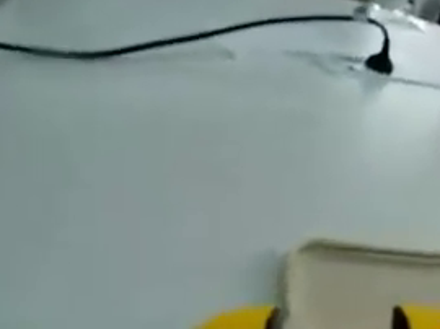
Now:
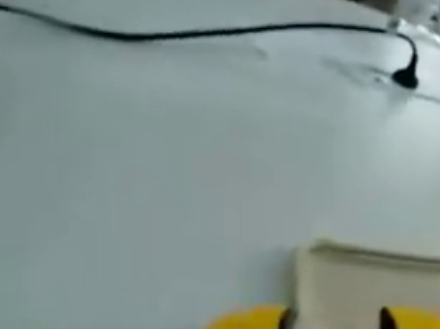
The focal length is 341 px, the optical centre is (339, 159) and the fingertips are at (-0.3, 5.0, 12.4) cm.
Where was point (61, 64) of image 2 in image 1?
[36, 90]
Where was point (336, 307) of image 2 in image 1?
[329, 305]
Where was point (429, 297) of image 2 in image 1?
[435, 293]
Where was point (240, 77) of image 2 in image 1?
[216, 81]
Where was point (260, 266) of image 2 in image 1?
[250, 269]
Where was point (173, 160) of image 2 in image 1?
[147, 173]
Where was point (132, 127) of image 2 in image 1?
[106, 145]
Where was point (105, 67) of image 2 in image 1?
[79, 86]
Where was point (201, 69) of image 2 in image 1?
[171, 78]
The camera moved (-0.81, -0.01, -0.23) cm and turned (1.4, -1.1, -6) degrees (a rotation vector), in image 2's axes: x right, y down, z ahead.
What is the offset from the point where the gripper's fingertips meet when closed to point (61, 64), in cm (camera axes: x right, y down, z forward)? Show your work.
Same point in image 1: (36, 90)
Lens distortion: too large to triangulate
Estimated depth ~ 17.6 cm
Right of the camera ~ -19.9 cm
Down from the camera ~ -6.8 cm
Offset = (right, down, depth) - fingertips = (-19.9, -6.8, 17.6) - (-0.3, 5.0, 12.4) = (-19.6, -11.8, 5.2) cm
Is that point where the fingertips would close? no
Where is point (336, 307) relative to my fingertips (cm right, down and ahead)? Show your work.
Same point in image 1: (329, 305)
Lens distortion: too large to triangulate
Estimated depth ~ 13.3 cm
Right of the camera ~ -0.1 cm
Down from the camera ~ 6.2 cm
Offset = (right, down, depth) - fingertips = (-0.1, 6.2, 13.3) - (-0.3, 5.0, 12.4) = (0.2, 1.2, 0.9) cm
Is that point where the fingertips would close? maybe
